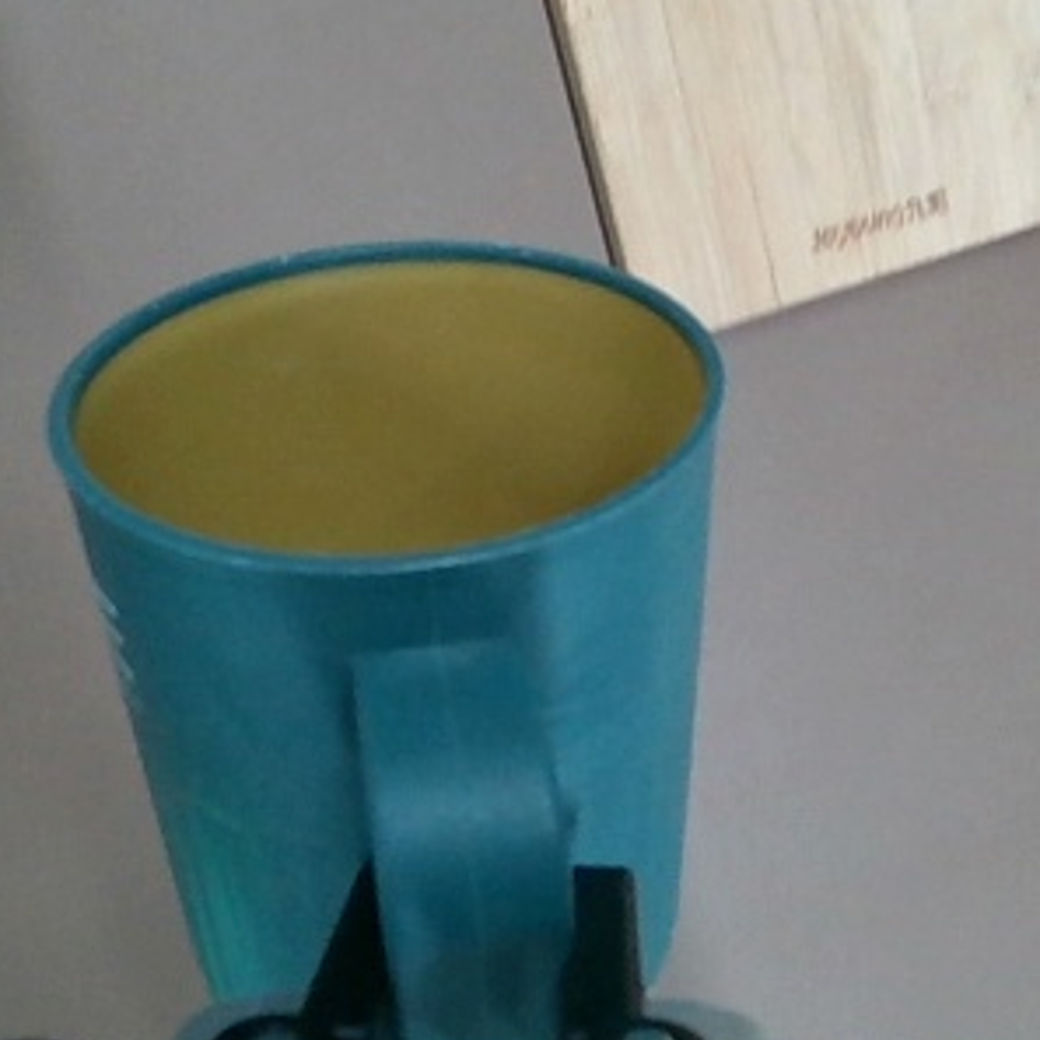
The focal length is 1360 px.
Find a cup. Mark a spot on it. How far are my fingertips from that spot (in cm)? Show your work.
Where the fingertips would meet: pixel (492, 997), depth: about 16.4 cm
Cup: pixel (393, 484), depth: about 19.1 cm
Ahead = object depth - fingertip depth = 19.1 - 16.4 = 2.7 cm
Right of the fingertips: about -1.6 cm
Down from the fingertips: about -6.2 cm
Total distance = sqrt(ahead^2 + right^2 + down^2) = sqrt(2.7^2 + (-1.6)^2 + (-6.2)^2) = 6.9 cm
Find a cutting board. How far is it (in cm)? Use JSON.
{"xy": [828, 85], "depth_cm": 58.1}
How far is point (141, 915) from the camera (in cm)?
58.1
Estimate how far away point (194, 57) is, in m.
0.515
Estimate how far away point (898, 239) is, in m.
0.608
